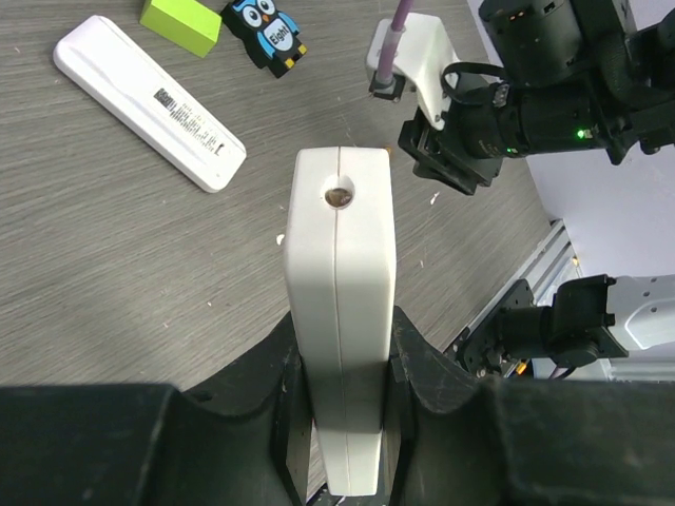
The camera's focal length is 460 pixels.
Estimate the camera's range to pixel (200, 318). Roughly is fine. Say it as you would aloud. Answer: Three hundred twenty-four millimetres.
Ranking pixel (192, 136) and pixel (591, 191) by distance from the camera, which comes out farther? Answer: Pixel (591, 191).
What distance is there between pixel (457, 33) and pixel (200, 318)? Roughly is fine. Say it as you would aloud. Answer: Five hundred sixty-one millimetres.
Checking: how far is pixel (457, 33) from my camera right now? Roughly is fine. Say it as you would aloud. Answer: Six hundred fifty-three millimetres.
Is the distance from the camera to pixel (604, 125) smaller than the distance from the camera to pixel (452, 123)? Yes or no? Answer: Yes.
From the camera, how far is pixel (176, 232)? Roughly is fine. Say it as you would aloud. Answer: Three hundred twenty-five millimetres.
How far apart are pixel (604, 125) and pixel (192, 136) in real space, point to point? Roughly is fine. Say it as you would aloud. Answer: Two hundred seventy-two millimetres.
